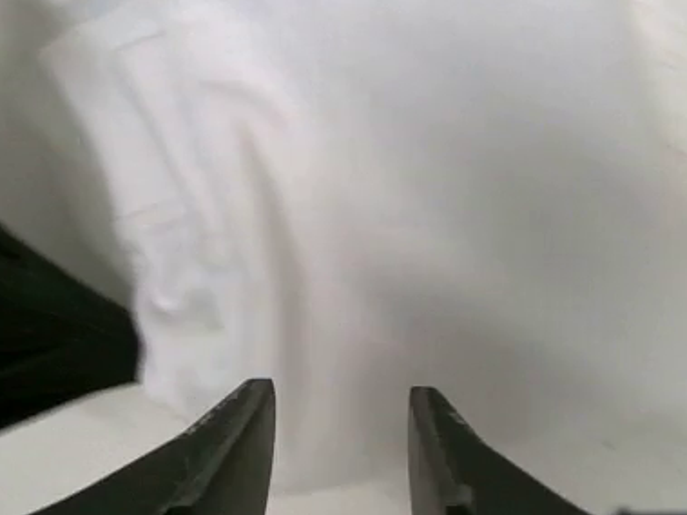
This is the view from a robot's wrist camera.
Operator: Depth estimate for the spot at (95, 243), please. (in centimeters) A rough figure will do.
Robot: approximately 28 centimeters
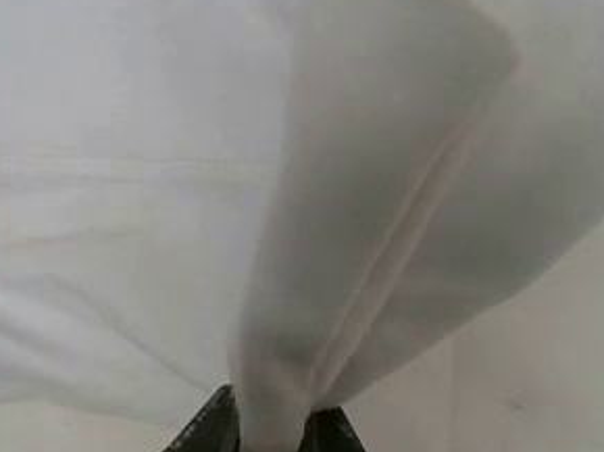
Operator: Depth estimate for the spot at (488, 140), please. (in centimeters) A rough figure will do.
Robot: approximately 22 centimeters
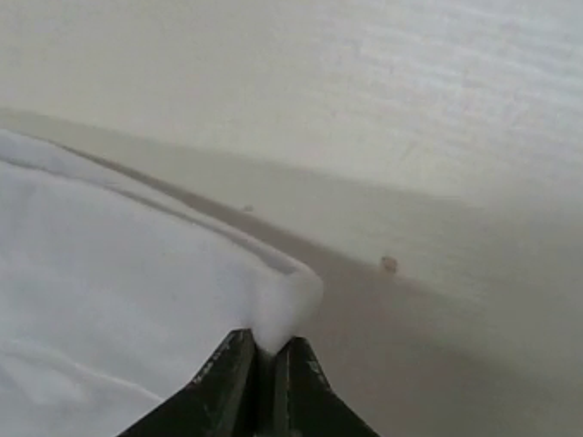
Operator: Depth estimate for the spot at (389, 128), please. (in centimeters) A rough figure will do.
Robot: approximately 23 centimeters
